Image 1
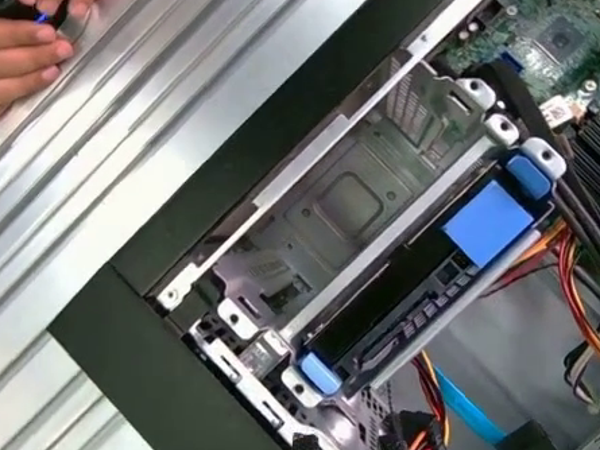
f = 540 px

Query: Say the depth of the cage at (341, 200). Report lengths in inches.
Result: About 13.8 in.
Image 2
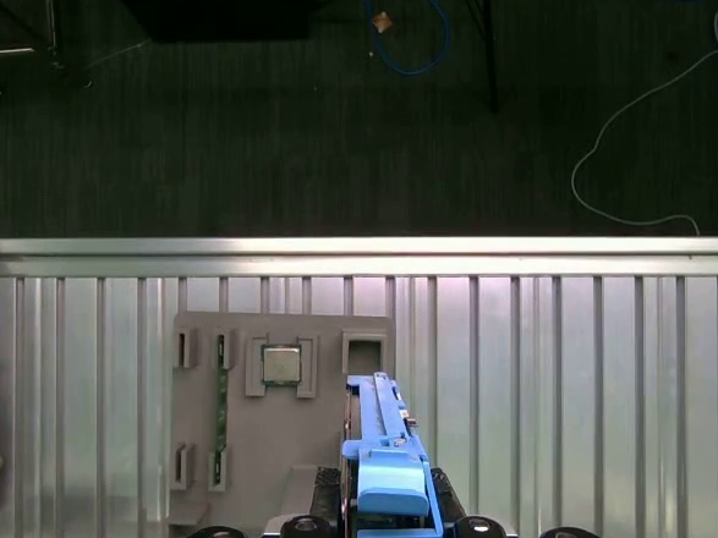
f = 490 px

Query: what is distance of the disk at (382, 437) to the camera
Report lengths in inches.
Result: About 6.1 in.
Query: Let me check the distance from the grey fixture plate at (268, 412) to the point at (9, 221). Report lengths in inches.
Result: About 47.7 in.
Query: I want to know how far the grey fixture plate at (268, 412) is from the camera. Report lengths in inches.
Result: About 17.5 in.
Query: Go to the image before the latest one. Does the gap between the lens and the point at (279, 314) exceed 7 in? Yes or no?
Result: Yes.
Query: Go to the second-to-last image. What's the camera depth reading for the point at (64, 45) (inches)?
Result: About 14.4 in.
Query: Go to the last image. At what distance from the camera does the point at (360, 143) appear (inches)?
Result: About 50.9 in.
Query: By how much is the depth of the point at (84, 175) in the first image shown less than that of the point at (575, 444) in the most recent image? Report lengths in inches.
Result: 3.1 in.
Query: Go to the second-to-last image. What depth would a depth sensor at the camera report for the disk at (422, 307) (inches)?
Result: About 7.8 in.
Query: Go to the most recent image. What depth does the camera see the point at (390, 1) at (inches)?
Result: About 51.5 in.
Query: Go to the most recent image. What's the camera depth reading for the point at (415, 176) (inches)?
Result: About 50.9 in.
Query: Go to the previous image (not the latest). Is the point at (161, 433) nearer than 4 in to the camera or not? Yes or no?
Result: No.
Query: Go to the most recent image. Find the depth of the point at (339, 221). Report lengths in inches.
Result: About 50.5 in.
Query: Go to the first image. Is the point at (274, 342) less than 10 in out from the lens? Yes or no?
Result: Yes.
